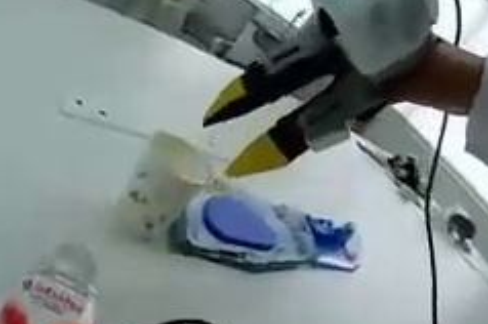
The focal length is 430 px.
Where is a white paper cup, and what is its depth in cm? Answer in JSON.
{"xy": [173, 169], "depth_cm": 34.7}
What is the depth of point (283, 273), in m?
0.51
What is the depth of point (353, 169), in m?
1.20
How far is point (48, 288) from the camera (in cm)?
21.9
